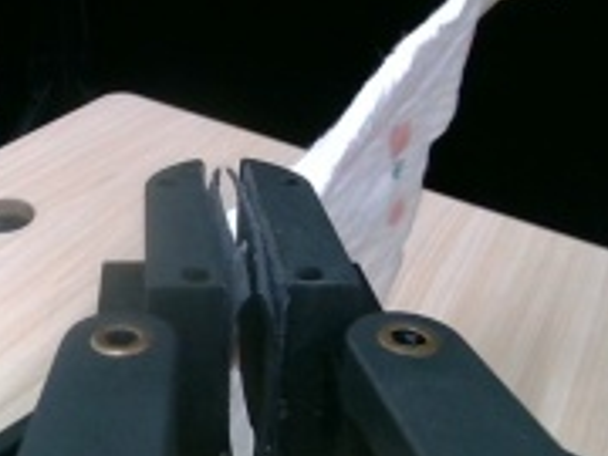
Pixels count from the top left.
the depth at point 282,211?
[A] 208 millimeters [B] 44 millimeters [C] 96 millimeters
[C]
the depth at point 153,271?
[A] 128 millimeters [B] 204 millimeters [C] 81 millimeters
[C]
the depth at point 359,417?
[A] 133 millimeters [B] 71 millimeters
[B]
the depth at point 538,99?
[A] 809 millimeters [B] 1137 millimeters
[B]
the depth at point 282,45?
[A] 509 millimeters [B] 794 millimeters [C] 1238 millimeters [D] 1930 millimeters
[C]
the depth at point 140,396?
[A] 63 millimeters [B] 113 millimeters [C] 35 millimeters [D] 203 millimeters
[A]
